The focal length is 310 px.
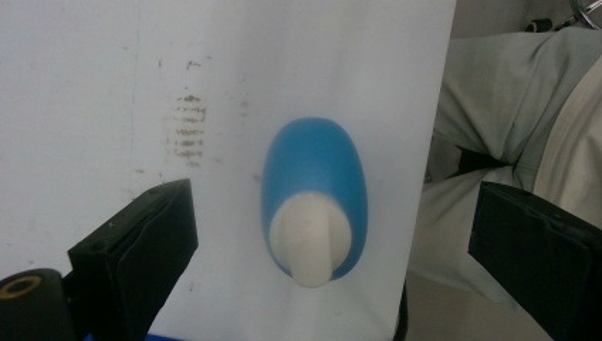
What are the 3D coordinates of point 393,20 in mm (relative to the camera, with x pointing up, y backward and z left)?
(140, -285, -88)

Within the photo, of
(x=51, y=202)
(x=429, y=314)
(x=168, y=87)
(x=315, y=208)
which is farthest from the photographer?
(x=429, y=314)

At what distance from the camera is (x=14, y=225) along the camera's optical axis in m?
0.343

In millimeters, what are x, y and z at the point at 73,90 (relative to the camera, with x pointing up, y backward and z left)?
(84, -320, 238)

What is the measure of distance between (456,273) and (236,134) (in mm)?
351

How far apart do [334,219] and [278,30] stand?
0.234 metres

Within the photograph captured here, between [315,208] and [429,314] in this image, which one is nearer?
[315,208]

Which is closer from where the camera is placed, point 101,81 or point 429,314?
point 101,81

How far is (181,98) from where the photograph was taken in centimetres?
31.1

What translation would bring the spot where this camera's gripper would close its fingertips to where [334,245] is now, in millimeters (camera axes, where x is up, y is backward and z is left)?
(-23, -8, -3)

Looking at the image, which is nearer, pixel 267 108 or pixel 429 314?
pixel 267 108

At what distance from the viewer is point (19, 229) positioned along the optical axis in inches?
13.51

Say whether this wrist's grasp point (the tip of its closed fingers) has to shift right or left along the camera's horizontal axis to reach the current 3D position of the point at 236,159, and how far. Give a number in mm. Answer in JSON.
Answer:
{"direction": "left", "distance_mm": 75}

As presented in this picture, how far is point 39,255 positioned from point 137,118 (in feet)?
0.648

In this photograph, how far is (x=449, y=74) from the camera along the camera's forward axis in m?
0.396

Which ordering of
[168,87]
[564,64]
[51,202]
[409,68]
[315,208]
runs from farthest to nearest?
[564,64] > [51,202] > [168,87] > [409,68] > [315,208]

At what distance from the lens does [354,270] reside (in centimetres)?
31.5

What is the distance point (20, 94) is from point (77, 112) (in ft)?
0.216

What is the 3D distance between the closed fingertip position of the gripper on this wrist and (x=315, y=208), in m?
0.014

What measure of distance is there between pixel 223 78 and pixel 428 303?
1.009m

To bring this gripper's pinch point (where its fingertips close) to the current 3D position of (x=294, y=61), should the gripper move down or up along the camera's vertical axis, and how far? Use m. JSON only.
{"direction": "up", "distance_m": 0.111}

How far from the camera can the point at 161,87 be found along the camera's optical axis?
0.311 m

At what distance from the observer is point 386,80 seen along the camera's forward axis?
0.292 m

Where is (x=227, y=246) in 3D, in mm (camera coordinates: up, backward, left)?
(-80, -323, 76)

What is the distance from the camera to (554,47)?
372 millimetres

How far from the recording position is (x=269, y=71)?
30.0 centimetres

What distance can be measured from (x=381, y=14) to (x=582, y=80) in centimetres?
26.7
